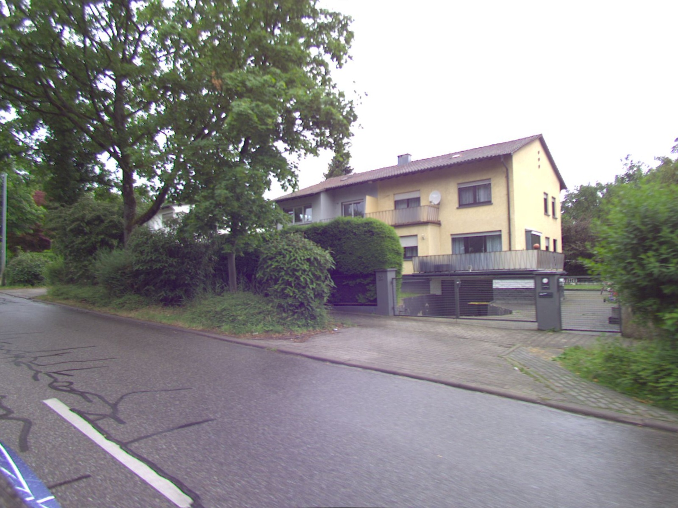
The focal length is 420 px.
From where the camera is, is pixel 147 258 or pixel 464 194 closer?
pixel 147 258

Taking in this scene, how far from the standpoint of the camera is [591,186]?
55.0 m

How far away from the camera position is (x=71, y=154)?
18728 millimetres

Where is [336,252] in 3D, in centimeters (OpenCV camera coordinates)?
(-5, -4, 1300)

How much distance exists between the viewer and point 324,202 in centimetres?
2955

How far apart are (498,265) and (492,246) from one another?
4.16m

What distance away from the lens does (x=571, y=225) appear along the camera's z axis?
44877 millimetres

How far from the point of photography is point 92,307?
1519 centimetres

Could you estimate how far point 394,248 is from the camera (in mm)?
12162

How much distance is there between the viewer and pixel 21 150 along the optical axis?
18.5 metres

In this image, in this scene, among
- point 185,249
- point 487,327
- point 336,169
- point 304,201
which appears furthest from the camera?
point 336,169

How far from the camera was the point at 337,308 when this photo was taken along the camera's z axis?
42.9 feet

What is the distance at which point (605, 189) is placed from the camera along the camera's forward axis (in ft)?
177

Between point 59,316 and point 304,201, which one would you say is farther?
point 304,201

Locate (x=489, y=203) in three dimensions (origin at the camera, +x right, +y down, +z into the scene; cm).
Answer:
(829, -271, 2311)

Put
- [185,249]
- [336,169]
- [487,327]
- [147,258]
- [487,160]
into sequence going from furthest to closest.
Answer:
[336,169], [487,160], [185,249], [147,258], [487,327]

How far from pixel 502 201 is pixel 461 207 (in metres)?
2.38

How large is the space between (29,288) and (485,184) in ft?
86.2

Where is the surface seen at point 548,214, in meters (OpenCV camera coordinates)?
(13.78, -2.52, 27.50)

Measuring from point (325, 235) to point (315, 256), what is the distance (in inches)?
136

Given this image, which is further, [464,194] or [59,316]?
[464,194]

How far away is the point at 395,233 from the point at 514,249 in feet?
39.7

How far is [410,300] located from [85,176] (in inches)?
675
